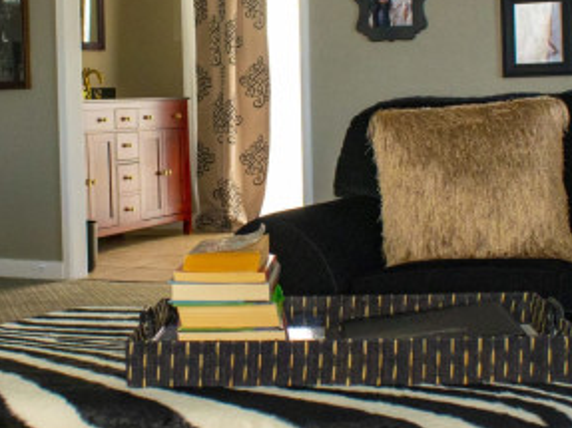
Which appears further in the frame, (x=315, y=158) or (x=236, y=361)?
(x=315, y=158)

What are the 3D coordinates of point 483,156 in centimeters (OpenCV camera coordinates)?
(52, -16, 293)

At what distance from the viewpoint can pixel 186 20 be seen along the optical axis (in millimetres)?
7966

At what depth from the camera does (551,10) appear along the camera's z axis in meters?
4.57

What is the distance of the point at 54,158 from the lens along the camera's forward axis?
555 cm

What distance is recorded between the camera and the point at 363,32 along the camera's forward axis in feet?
15.9

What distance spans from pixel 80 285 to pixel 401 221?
2.72 metres

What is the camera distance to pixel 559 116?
9.83 ft

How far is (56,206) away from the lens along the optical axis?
220 inches

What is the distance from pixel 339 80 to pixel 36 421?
3632 mm

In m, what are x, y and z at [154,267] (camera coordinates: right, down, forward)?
(-0.71, 0.29, 5.89)

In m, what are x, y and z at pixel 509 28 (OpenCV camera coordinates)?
(0.95, -0.79, 4.63)

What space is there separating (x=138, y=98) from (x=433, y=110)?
491cm

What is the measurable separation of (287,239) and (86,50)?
18.0ft

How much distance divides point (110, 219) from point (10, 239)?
1.08 m

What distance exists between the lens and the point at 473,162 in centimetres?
293

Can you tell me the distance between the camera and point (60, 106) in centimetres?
551

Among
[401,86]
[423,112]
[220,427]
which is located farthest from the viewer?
[401,86]

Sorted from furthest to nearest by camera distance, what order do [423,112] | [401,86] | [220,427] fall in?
[401,86]
[423,112]
[220,427]

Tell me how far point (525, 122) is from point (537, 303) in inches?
50.8

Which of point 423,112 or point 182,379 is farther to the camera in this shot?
point 423,112

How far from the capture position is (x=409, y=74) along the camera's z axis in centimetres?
480

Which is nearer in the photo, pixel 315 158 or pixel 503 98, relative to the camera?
pixel 503 98
